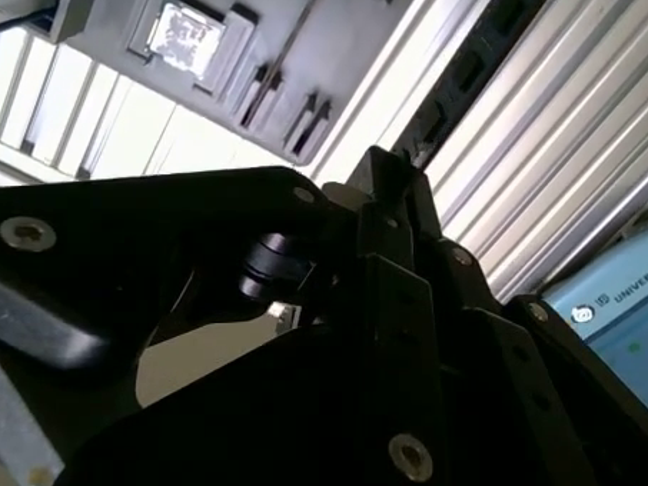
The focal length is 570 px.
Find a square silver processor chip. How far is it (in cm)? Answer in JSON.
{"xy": [185, 37], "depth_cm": 32.8}
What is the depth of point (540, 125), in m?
0.377
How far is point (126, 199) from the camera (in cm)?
8.5
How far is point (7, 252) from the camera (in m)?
0.068
